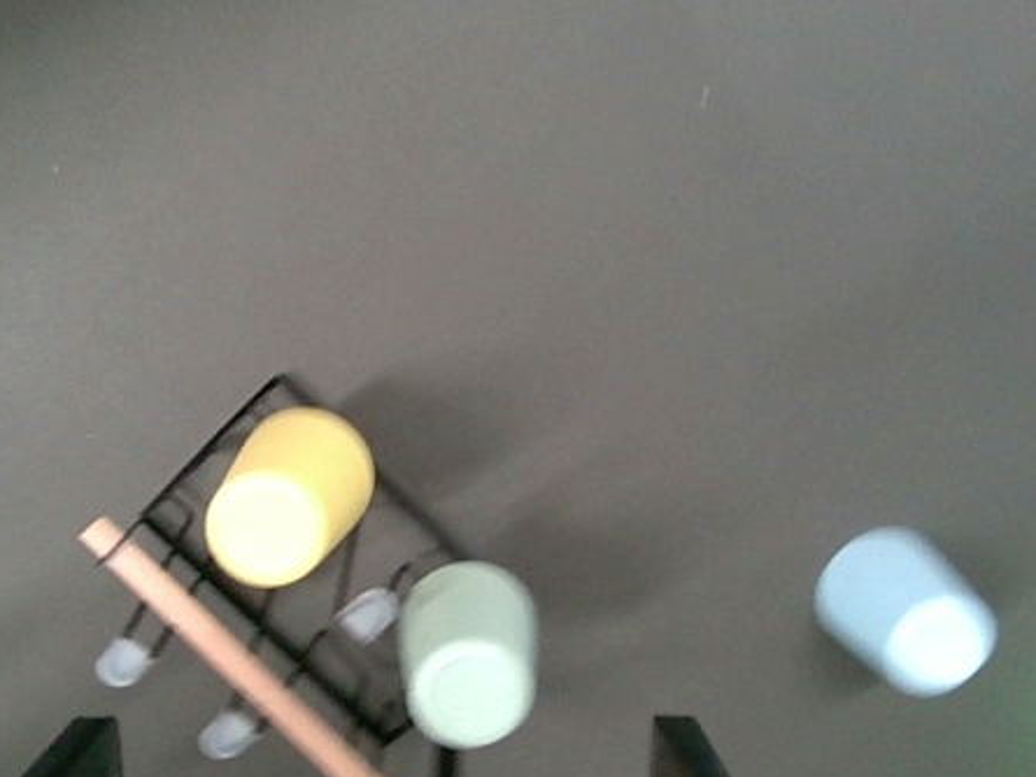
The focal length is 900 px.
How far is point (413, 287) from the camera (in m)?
0.544
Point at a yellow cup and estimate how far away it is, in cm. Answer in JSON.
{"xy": [294, 492], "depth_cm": 41.5}
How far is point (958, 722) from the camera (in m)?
0.608
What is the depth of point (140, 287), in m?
0.547
